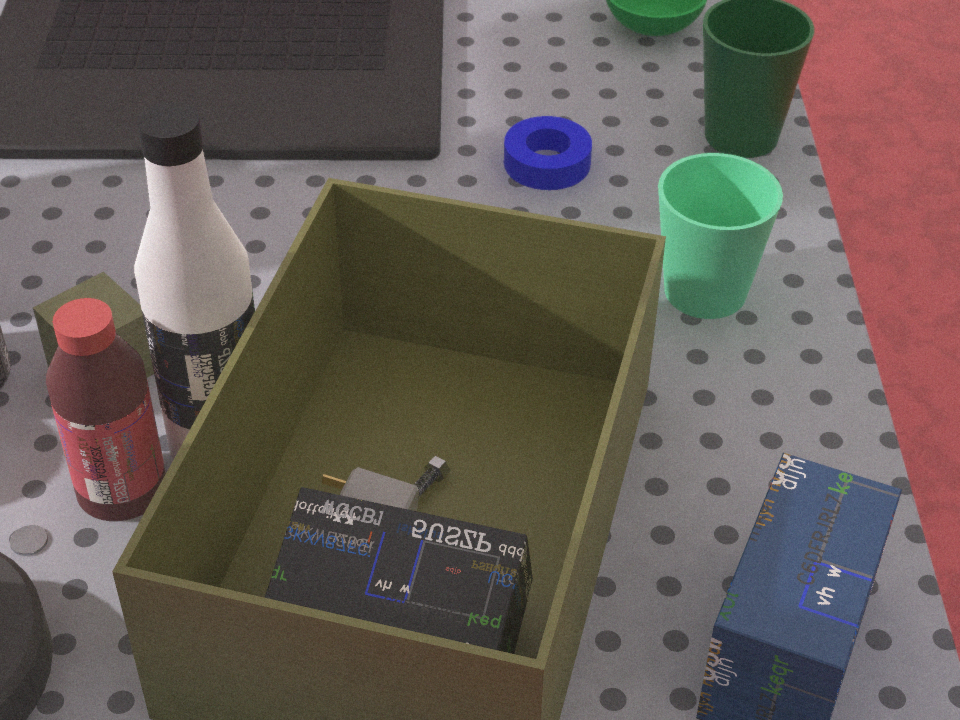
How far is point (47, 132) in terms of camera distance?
3.663 feet

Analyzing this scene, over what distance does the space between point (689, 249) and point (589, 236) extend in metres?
0.101

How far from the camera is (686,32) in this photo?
1.240 meters

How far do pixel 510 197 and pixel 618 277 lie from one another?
0.694ft

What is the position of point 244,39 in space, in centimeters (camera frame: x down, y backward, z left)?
(-24.9, -120.4, 18.3)

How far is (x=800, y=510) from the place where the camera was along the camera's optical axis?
779 millimetres

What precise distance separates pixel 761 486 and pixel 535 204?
0.287 metres

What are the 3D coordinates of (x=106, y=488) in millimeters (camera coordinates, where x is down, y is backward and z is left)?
(71, -854, 206)

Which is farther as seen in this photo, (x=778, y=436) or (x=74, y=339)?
(x=778, y=436)

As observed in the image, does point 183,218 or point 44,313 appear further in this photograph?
point 44,313

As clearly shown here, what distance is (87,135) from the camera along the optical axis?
1.114 m

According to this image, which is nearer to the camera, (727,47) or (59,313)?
(59,313)

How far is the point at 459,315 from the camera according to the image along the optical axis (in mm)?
949

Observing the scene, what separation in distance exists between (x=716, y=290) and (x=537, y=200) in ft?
0.551

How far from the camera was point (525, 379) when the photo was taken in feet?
3.129

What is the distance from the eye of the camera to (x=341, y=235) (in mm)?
929

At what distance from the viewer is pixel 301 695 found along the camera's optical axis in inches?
28.69
